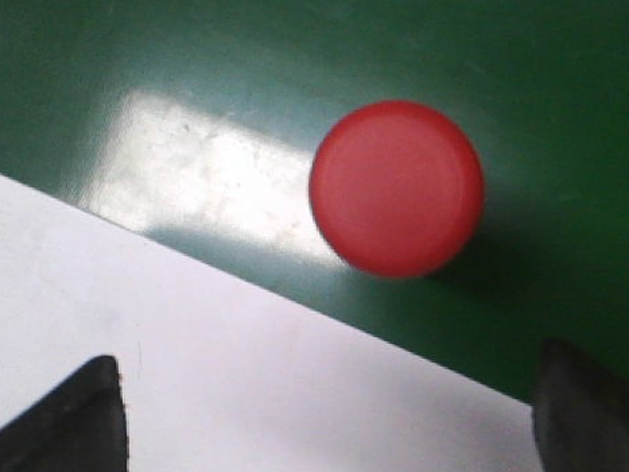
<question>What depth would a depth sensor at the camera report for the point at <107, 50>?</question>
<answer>~9.2 inches.</answer>
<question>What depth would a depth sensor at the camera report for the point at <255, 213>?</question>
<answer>~8.9 inches.</answer>
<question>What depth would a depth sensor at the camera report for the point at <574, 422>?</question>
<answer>~3.9 inches.</answer>
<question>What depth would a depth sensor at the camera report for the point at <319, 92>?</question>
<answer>~8.7 inches.</answer>
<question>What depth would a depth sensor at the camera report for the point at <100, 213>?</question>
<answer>~9.2 inches.</answer>
